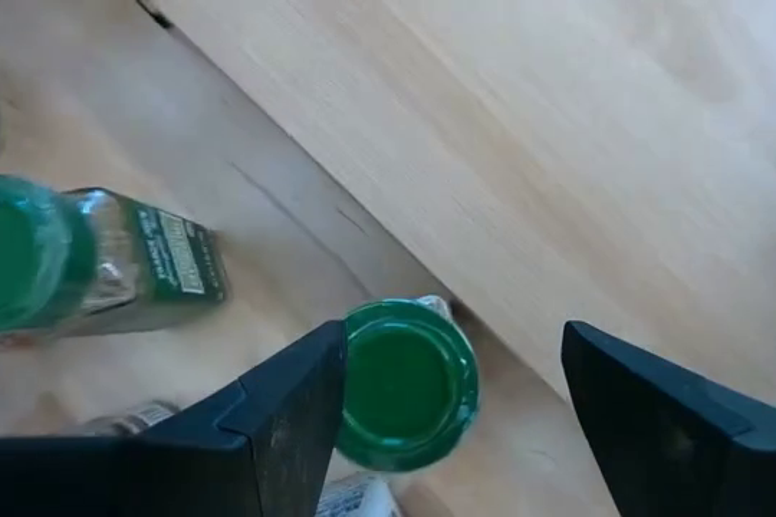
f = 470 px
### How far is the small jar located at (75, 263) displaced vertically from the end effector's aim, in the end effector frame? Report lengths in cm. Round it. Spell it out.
up one centimetre

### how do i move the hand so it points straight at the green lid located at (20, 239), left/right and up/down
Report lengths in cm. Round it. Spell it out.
left twelve centimetres, up two centimetres

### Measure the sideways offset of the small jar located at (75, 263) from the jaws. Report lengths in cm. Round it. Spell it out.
left eleven centimetres

